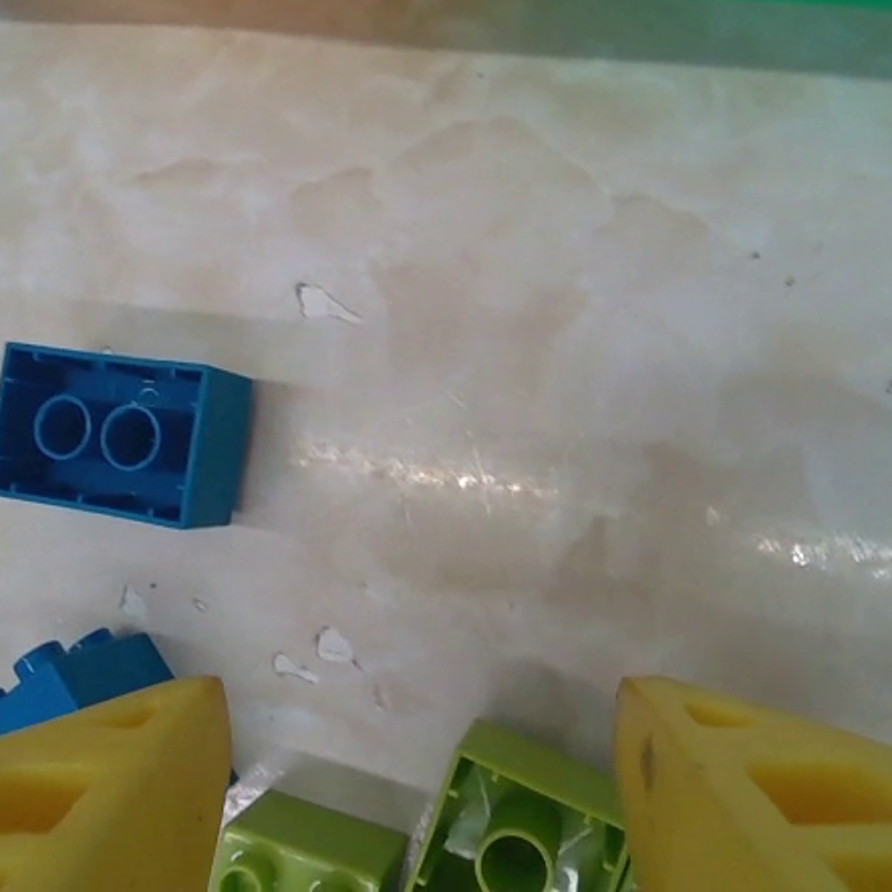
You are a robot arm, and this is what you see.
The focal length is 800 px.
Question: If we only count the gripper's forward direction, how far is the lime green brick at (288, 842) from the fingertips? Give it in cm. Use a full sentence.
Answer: The forward offset of the lime green brick at (288, 842) from the gripper's fingertips along the approach axis is 2.8 cm.

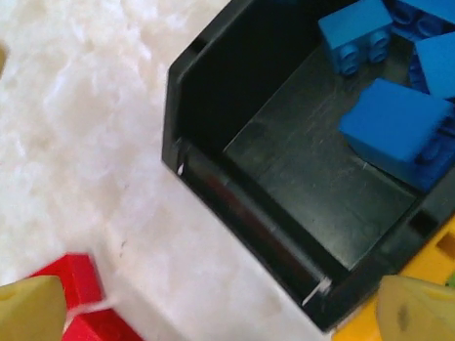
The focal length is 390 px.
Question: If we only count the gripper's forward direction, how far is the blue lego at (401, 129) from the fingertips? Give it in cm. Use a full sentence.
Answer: The forward offset of the blue lego at (401, 129) from the gripper's fingertips along the approach axis is 8.6 cm.

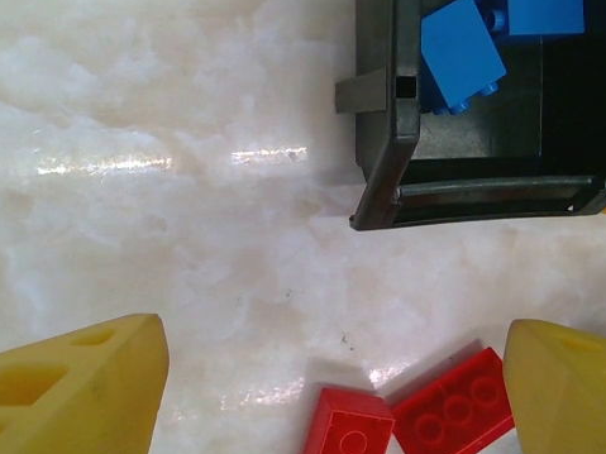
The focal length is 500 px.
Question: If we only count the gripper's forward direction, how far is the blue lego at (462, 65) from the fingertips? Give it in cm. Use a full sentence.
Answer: The forward offset of the blue lego at (462, 65) from the gripper's fingertips along the approach axis is 13.7 cm.

